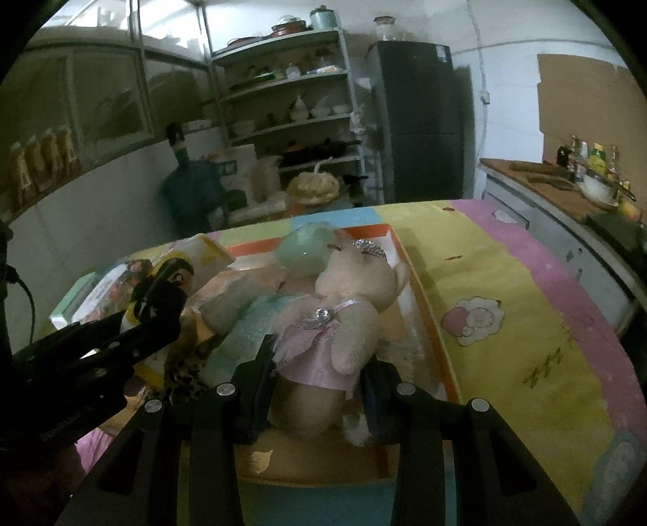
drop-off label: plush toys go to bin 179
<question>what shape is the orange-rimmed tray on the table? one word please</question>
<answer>rectangular</answer>
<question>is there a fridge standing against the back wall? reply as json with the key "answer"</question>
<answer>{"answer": "yes"}</answer>
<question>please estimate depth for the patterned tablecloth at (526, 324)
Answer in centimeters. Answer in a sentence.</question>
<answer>Relative to the camera, the patterned tablecloth at (526, 324) sits at a depth of 14.7 centimeters.</answer>
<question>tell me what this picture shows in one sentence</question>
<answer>a black gripper is reaching toward a teddy bear in a cluttered tray on a colorful table, with a kitchen with shelves, a fridge and a counter behind it.</answer>
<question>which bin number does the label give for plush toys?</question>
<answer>the label says plush toys go to bin 179.</answer>
